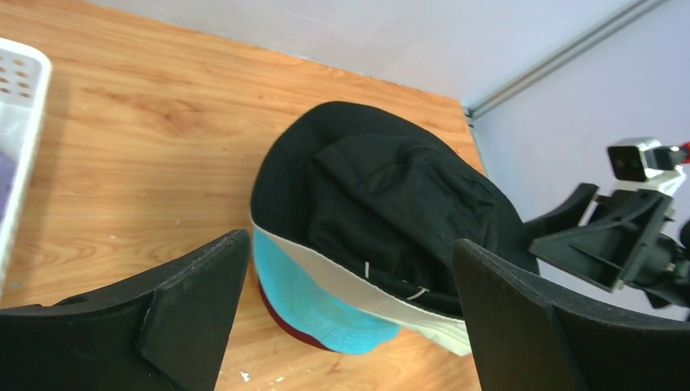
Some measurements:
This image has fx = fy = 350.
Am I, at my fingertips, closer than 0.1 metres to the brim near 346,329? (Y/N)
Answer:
N
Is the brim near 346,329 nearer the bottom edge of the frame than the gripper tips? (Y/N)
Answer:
Y
